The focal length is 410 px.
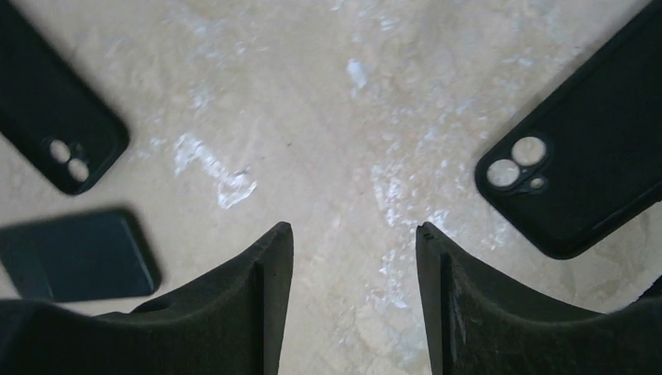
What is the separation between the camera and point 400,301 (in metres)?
0.267

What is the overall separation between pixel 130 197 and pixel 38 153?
73 millimetres

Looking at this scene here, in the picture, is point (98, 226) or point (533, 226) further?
point (98, 226)

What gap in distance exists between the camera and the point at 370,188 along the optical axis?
245 mm

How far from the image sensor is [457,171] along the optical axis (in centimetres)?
22.7

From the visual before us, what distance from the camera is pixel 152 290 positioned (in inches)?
12.31

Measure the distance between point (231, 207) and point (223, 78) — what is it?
8.4cm

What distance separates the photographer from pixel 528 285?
23.8cm

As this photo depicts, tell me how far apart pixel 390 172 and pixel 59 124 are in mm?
228

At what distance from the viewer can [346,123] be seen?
0.773 ft

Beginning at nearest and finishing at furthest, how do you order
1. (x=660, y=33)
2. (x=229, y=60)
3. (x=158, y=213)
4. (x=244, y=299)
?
(x=244, y=299)
(x=660, y=33)
(x=229, y=60)
(x=158, y=213)

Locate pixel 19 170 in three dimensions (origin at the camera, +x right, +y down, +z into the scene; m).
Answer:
(-0.233, -0.013, 0.317)

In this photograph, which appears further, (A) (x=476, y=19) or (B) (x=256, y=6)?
(B) (x=256, y=6)

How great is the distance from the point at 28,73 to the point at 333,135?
211 mm

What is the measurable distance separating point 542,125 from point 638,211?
0.228 ft

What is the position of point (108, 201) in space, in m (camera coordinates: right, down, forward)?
(-0.162, 0.010, 0.304)

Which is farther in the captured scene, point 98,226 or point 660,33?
point 98,226

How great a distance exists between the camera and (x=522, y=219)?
21.9cm

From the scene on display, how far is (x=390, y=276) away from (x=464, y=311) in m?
0.186

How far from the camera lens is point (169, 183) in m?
0.284

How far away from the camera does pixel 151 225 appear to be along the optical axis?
301 millimetres

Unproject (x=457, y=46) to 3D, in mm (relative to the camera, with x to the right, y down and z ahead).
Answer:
(66, -73, 205)

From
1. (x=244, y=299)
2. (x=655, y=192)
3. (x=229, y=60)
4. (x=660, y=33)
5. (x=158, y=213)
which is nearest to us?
(x=244, y=299)
